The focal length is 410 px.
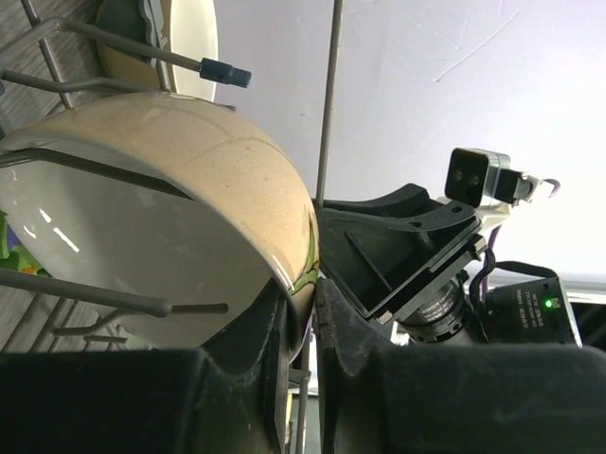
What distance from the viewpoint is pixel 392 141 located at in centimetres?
61.1

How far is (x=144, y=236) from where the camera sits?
18.1cm

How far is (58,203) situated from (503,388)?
165 millimetres

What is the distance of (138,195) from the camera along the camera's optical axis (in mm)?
171

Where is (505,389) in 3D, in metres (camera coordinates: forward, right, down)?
(0.032, 0.016, 0.013)

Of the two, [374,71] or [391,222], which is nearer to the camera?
[391,222]

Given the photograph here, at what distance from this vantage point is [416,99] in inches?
21.88

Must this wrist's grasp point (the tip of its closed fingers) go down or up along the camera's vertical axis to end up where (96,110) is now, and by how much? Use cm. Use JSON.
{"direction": "up", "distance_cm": 5.3}

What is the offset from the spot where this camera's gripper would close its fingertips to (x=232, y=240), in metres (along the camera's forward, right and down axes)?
(0.030, -0.031, -0.013)

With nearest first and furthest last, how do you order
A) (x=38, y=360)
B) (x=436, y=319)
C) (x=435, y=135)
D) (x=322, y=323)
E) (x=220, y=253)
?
(x=38, y=360) < (x=322, y=323) < (x=220, y=253) < (x=436, y=319) < (x=435, y=135)

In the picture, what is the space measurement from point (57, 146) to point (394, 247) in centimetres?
18.2

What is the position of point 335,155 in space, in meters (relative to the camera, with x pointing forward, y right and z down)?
(0.638, 0.051, -0.111)

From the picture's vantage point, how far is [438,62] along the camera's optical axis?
1.690 feet

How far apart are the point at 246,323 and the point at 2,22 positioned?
212mm

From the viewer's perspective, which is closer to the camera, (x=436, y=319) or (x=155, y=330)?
(x=155, y=330)

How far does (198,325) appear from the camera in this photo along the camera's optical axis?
0.608ft

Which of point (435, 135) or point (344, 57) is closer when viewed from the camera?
point (344, 57)

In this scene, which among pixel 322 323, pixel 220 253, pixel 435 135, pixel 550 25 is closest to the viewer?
pixel 322 323

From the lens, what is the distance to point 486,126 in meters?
0.576

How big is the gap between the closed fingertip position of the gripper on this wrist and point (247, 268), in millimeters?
38

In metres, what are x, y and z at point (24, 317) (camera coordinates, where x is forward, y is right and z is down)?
(0.228, -0.156, 0.051)

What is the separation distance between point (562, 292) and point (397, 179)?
40.6 centimetres

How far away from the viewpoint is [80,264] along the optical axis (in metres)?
0.171

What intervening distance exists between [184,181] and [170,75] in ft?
0.618

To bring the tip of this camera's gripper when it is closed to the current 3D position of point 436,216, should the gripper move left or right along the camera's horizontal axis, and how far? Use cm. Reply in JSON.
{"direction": "right", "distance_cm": 8.7}

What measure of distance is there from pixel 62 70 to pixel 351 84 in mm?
373

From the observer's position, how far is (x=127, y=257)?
182 millimetres
